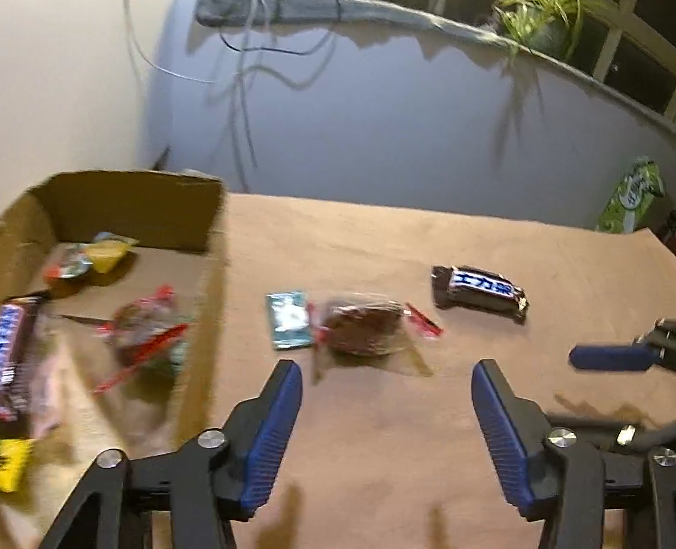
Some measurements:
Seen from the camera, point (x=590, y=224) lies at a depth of 913 millimeters.
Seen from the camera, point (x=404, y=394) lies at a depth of 208 millimeters.
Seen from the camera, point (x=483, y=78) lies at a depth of 630 millimeters.
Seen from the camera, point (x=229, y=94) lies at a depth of 625 millimeters.
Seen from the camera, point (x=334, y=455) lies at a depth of 173 millimeters.
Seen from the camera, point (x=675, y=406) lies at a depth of 204 millimeters.
